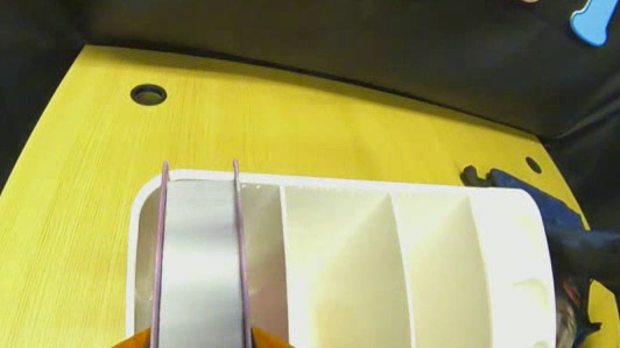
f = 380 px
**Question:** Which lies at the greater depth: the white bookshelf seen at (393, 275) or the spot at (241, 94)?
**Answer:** The spot at (241, 94).

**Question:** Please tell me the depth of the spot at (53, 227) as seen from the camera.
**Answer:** 29.6 centimetres.

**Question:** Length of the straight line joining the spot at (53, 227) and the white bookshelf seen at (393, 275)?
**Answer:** 31.0 centimetres.

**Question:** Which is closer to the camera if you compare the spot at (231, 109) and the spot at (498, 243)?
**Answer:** The spot at (498, 243).

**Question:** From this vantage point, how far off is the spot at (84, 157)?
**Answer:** 36.6 centimetres.

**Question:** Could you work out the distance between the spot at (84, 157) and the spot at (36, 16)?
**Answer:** 25.9 centimetres.

